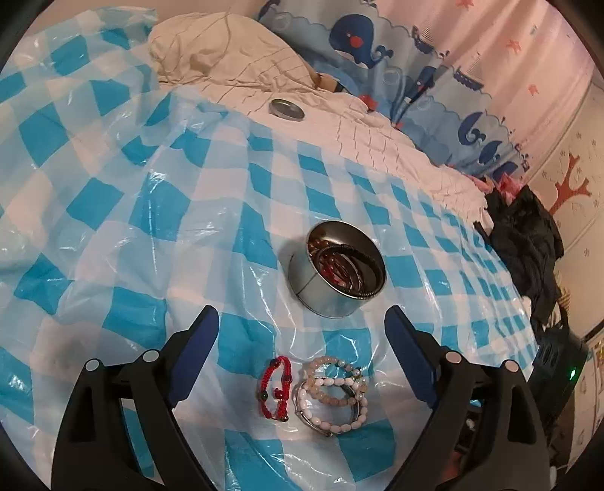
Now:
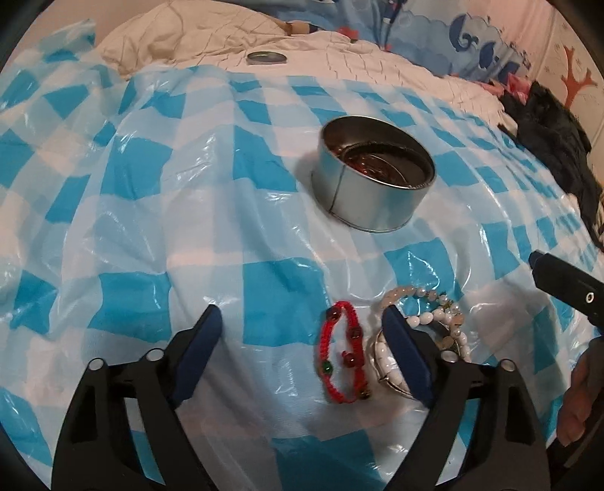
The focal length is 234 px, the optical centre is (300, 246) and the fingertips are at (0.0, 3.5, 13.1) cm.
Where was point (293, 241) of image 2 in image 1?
[261, 307]
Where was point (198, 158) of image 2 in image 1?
[210, 223]
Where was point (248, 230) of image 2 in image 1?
[232, 289]
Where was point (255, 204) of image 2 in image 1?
[242, 272]
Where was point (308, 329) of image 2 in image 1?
[256, 368]
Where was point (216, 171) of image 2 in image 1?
[221, 238]
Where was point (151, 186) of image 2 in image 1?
[169, 230]
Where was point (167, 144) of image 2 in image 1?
[187, 194]
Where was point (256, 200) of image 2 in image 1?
[244, 270]
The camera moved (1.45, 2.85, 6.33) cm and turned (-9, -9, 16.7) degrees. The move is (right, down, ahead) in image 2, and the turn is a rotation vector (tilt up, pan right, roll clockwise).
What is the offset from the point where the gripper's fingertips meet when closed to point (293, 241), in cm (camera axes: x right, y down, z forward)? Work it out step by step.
Match in image 1: (261, 307)
Lens distortion: too large to triangulate
Depth by eye ~ 14.7 cm
Right of the camera = (x - centre x) * depth / focal length = (293 - 300) * 14.7 / 234 = -0.4 cm
Down from the camera = (y - centre y) * depth / focal length = (241 - 246) * 14.7 / 234 = -0.3 cm
From the fingertips = (right, down, depth) - fingertips = (-0.4, -0.3, 14.7) - (0.0, 3.5, 13.1) = (-0.4, -3.8, 1.6) cm
Would closing now pinch that exact spot? no
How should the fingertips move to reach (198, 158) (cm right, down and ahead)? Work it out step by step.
Match in image 1: (210, 223)
Lens distortion: too large to triangulate
Depth by eye ~ 14.9 cm
Right of the camera ~ -7.3 cm
Down from the camera ~ -6.3 cm
From the fingertips = (right, down, depth) - fingertips = (-7.3, -6.3, 14.9) - (0.0, 3.5, 13.1) = (-7.3, -9.8, 1.8) cm
Would closing now pinch that exact spot? no
